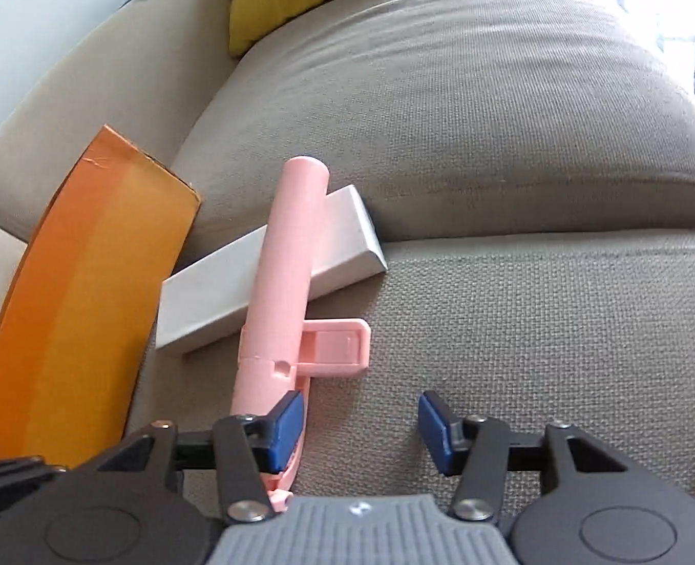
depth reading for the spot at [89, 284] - 22 cm
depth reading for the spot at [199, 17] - 58 cm
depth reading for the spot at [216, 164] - 33 cm
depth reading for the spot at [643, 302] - 13 cm
